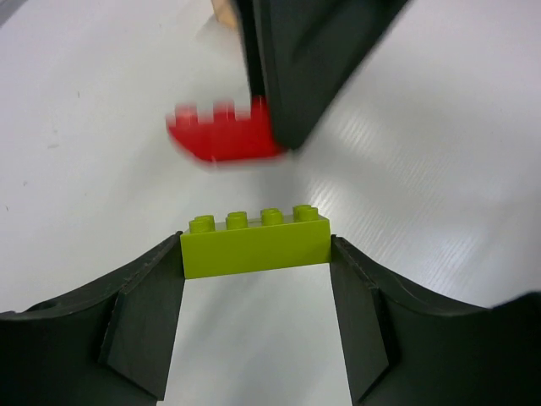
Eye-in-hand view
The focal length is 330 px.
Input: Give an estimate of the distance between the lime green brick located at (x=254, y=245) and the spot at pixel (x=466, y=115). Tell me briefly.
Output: That's roughly 331 mm.
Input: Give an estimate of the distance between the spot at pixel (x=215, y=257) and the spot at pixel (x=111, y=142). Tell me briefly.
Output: That's roughly 284 mm.
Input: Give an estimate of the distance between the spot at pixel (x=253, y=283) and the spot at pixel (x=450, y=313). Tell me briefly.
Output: That's roughly 279 mm.
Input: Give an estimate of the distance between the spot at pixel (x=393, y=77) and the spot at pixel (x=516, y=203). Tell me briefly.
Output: That's roughly 186 mm.
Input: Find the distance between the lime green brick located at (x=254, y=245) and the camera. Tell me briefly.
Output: Estimated at 139 mm.
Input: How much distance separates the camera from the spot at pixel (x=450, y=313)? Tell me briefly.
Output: It's about 61 mm away.
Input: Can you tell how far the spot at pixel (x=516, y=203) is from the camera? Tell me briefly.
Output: It's roughly 340 mm from the lens.
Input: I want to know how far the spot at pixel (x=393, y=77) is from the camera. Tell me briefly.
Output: 370 mm from the camera.
